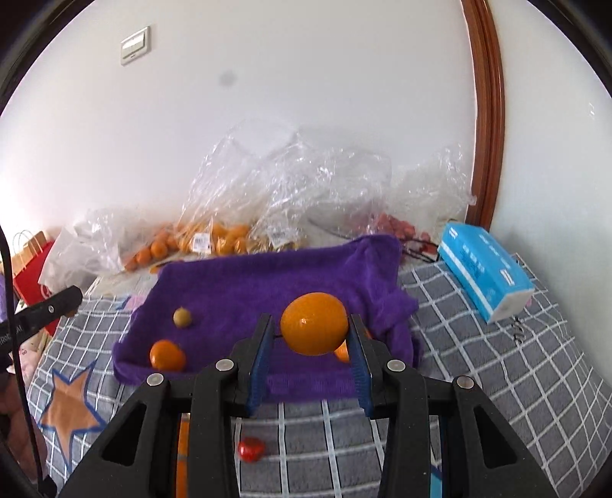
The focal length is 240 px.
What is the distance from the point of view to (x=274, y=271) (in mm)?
356

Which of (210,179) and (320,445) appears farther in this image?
(210,179)

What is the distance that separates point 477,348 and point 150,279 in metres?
0.531

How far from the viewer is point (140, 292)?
0.346 m

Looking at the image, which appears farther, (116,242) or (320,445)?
(116,242)

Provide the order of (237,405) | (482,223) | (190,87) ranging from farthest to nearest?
(482,223) → (190,87) → (237,405)

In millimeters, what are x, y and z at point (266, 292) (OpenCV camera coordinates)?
(-63, 44, 330)

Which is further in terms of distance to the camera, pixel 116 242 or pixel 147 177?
pixel 147 177

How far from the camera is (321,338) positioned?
98 millimetres

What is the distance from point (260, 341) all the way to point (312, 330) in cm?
2.3

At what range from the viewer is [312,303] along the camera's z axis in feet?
0.341

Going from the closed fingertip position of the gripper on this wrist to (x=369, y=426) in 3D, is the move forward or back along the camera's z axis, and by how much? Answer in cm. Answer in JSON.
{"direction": "forward", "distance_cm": 4.1}

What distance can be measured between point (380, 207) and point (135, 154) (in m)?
0.551

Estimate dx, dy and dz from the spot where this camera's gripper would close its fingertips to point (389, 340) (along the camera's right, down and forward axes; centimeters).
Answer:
(8.1, 4.6, 9.6)

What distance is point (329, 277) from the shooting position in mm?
342

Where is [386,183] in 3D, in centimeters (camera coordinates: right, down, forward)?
(10.8, -10.9, 31.1)

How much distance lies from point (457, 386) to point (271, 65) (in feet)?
1.703

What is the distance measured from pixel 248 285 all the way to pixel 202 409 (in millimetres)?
298

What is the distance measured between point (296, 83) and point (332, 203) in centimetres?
26.3

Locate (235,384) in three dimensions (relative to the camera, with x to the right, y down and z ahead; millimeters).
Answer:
(-26, 42, 70)

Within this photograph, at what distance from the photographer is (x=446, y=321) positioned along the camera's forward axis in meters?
0.250

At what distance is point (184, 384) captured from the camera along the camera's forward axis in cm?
6.5

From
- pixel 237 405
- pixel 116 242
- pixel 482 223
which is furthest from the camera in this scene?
pixel 482 223

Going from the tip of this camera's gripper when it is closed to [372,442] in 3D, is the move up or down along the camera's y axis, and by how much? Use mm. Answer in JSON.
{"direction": "down", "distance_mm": 122}

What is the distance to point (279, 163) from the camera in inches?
16.21

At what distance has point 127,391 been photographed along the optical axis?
7.46 inches

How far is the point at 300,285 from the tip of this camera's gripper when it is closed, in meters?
0.207
